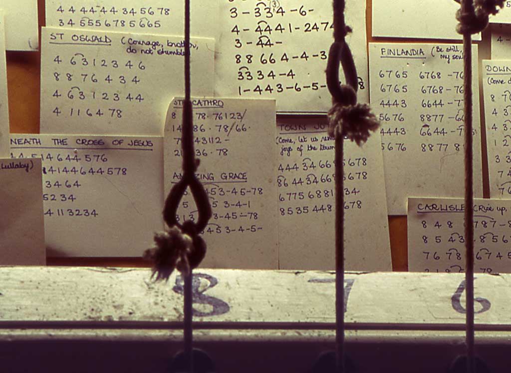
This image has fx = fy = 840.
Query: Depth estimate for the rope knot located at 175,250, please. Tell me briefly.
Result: Approximately 62.5cm.
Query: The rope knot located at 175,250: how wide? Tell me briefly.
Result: About 4.1cm across.
